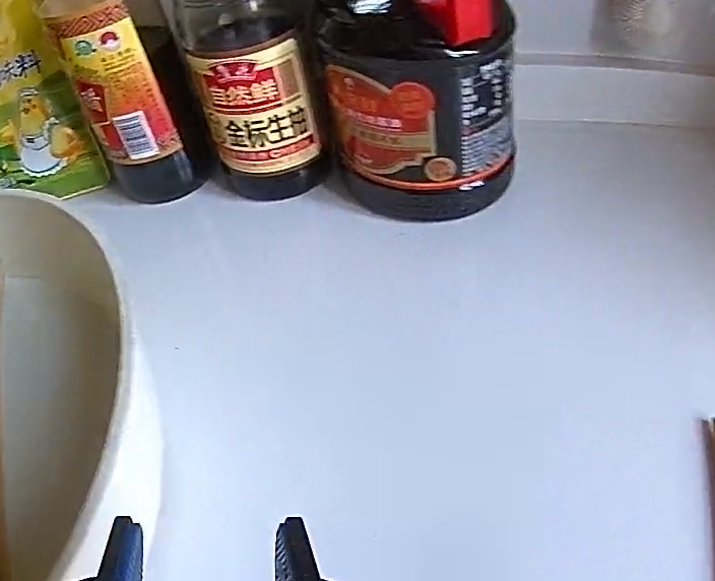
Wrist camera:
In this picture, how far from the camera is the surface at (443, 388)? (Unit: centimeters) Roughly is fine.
roughly 27 cm
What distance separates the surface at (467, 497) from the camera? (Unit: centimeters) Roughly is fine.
roughly 23 cm
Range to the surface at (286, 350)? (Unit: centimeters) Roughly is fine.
roughly 29 cm
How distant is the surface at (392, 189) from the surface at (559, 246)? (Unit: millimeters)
roughly 91 mm
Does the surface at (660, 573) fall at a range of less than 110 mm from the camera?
no
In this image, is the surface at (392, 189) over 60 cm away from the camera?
no
